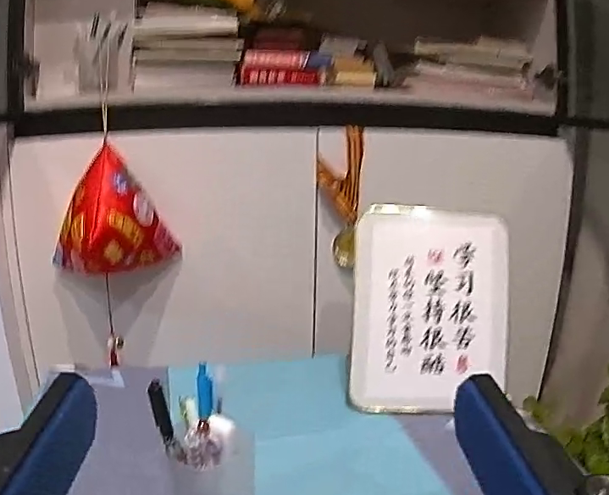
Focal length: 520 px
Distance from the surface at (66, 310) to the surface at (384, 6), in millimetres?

Looks like 914 mm.

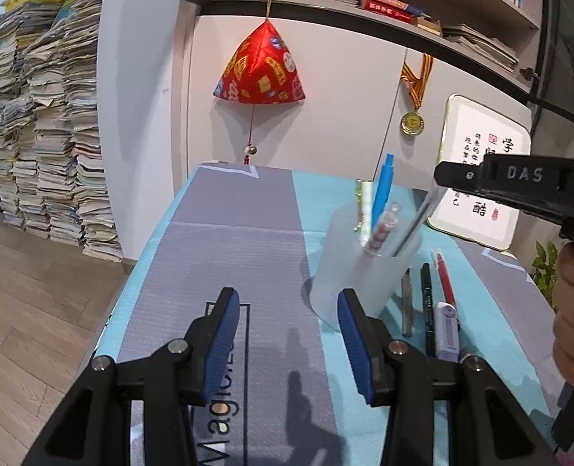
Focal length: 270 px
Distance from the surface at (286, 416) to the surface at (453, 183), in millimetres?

Looks like 198 mm.

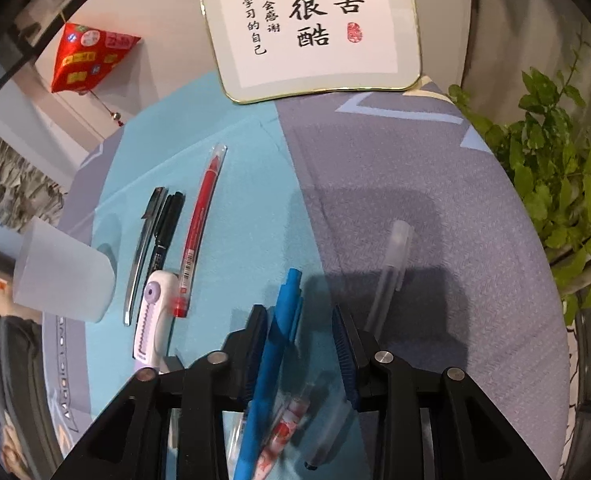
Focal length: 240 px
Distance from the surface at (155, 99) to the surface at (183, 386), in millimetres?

Looks like 654 mm.

